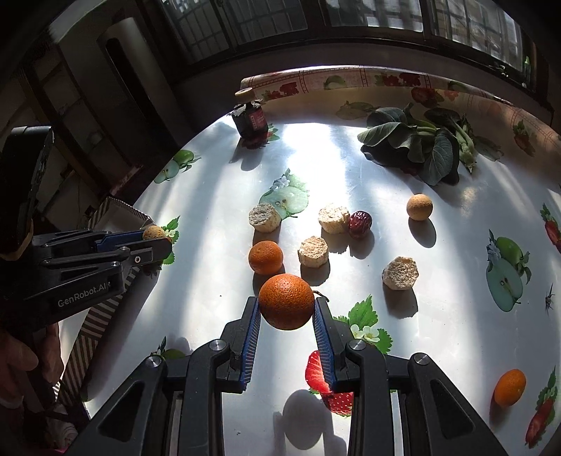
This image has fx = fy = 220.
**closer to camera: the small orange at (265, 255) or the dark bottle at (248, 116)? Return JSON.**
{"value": "small orange"}

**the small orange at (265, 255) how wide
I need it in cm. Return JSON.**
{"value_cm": 3.1}

